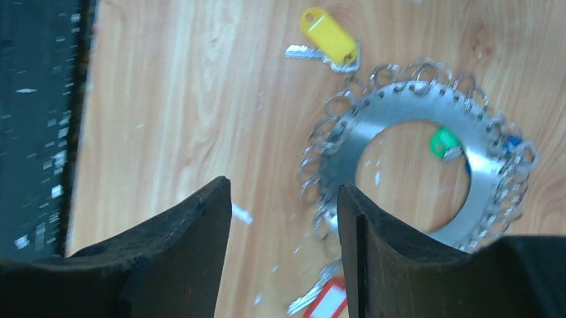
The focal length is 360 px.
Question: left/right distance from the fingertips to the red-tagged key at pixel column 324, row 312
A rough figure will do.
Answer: right: 26 mm

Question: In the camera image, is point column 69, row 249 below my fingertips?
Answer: yes

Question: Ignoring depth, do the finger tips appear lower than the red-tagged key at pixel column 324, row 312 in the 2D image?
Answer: no

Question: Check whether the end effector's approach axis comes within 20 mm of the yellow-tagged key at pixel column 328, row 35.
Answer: no

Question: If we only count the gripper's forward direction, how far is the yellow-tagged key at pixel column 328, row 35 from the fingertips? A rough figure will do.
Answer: around 137 mm

